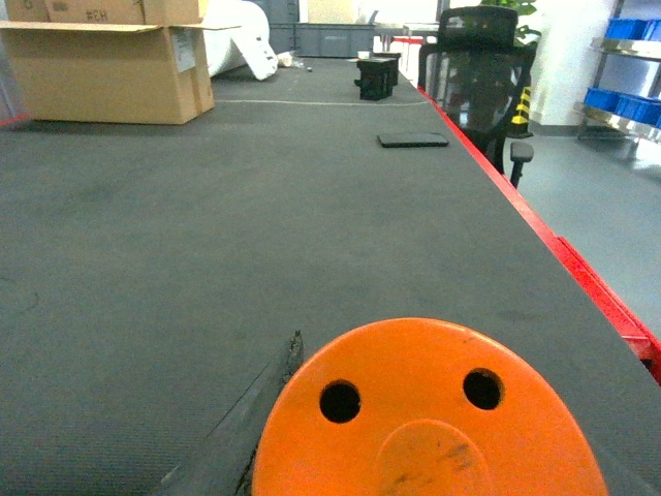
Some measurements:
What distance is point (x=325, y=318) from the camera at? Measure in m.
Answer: I'd estimate 0.449 m.
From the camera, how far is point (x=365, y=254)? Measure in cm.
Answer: I'd say 57.0 cm.
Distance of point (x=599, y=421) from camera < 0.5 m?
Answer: yes
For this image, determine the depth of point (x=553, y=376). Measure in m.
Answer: Close to 0.386 m.
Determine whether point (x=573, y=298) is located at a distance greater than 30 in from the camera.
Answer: no
